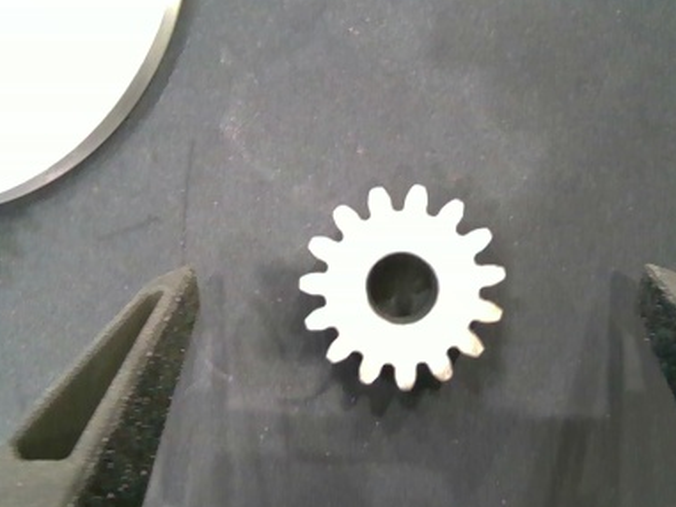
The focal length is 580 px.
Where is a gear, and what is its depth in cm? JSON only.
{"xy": [401, 282], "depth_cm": 14.2}
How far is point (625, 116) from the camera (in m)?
0.137
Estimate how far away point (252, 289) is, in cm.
14.6
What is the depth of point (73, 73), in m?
0.137
